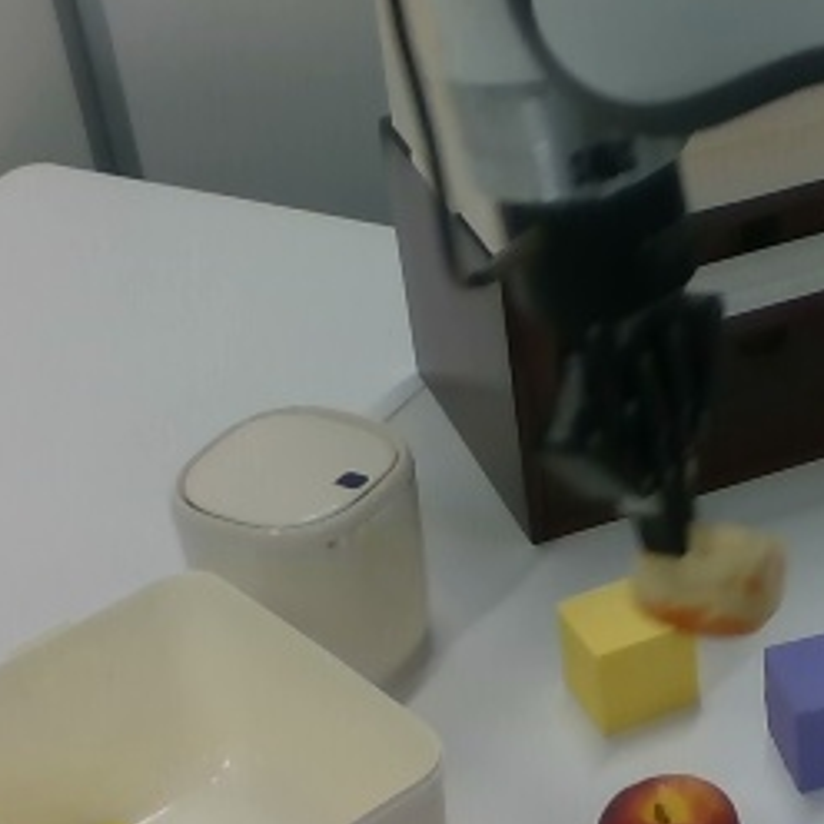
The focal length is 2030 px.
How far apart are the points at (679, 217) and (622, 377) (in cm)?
6.9
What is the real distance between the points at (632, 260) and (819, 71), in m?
0.175
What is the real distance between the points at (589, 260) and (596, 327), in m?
0.030
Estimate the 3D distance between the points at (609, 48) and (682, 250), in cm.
18.5
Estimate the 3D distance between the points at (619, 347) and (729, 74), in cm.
20.6
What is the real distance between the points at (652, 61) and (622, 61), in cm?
0.9
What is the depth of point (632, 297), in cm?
78.3
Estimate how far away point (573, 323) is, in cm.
79.1
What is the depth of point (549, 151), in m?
0.746
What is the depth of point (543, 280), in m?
0.788
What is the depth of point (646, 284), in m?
0.782
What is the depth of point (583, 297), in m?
0.783
